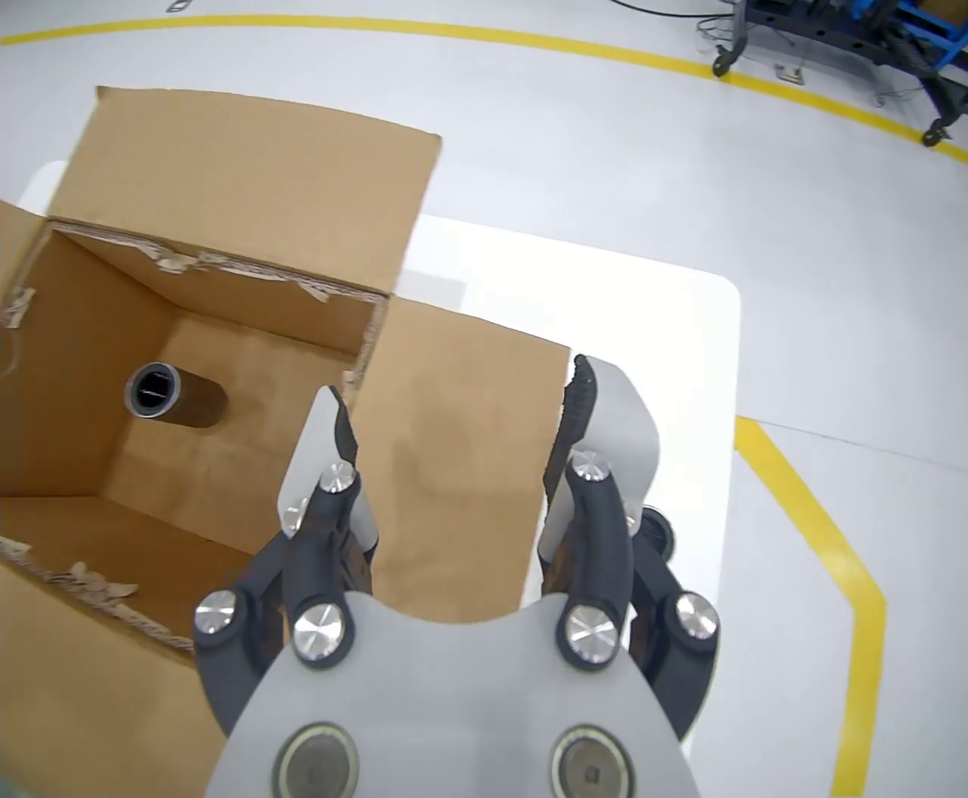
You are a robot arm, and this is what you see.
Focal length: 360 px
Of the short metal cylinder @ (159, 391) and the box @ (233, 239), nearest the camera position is the box.
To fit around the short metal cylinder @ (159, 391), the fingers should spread 5.0 cm.
